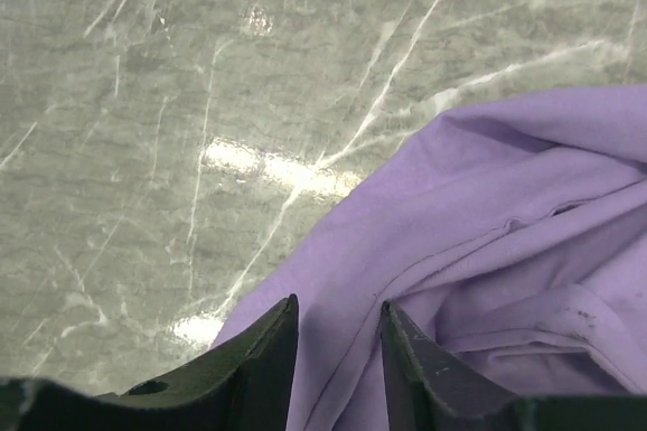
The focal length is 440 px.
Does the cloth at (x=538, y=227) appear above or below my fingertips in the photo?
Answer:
above
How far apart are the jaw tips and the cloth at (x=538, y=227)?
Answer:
92 mm
